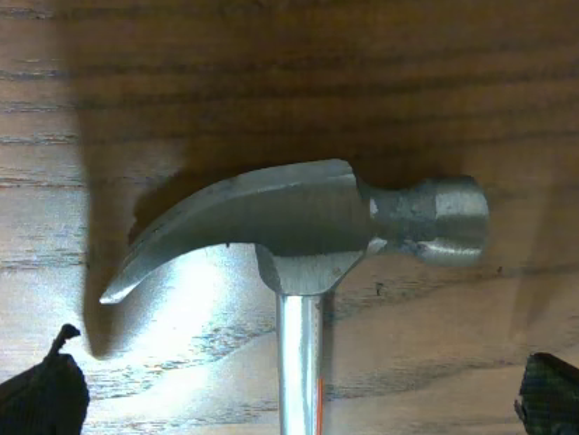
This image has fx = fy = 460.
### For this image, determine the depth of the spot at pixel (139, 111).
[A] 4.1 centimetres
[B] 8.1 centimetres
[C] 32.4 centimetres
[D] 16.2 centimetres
B

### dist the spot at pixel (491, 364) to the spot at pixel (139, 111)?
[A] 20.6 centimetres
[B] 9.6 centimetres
B

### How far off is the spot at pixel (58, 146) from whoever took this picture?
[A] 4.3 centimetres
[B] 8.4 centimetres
B

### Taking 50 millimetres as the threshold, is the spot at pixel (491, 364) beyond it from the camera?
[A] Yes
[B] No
A

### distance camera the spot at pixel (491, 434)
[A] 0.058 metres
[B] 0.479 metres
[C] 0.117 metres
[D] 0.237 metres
C

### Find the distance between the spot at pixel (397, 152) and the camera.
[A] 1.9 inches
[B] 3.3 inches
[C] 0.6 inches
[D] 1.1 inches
B

